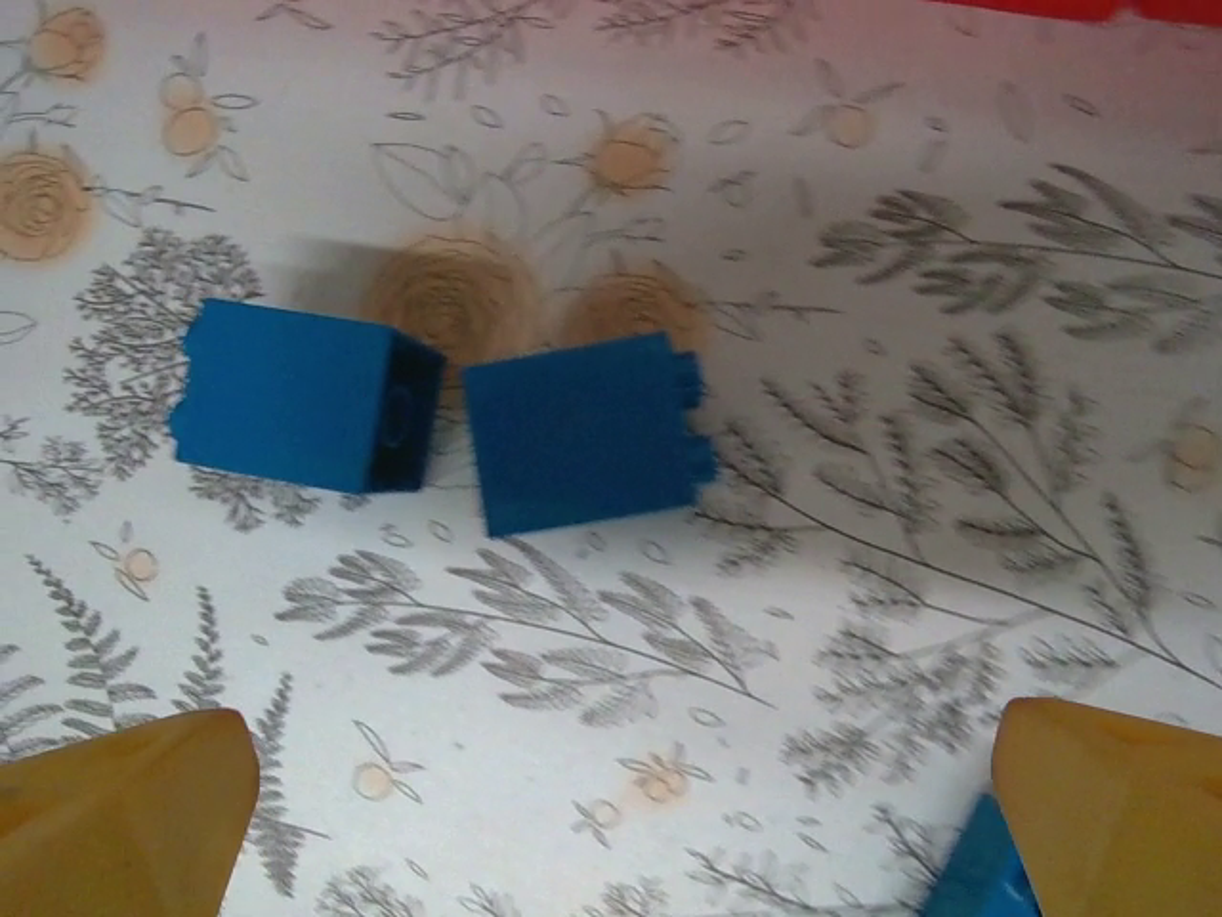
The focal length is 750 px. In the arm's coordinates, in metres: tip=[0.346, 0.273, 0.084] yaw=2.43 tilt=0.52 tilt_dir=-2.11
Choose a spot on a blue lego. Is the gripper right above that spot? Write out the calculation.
Blue lego: pixel (579, 430)
Going straight down, the gripper lands at: (654, 646)
Error right in the picture ≈ -0.011 m
Error up in the picture ≈ 0.043 m
Picture right, in the arm's axes = (cos(yaw), sin(yaw)) = (cos(2.43), sin(2.43)) = (-0.757, 0.653)
Picture up, in the arm's axes = (-sin(yaw), cos(yaw)) = (-0.653, -0.757)
Move = error right × picture right + error up × picture up = -0.011 × (-0.757, 0.653) + 0.043 × (-0.653, -0.757) = (-0.020, -0.040) m
New position = tip + move = (0.346, 0.273) + (-0.020, -0.040) = (0.326, 0.233) m
Distance to move = √((-0.020)² + (-0.040)²) = 0.045 m
Lined up (within 0.02 m)? 0.045 ≥ 0.02, so no
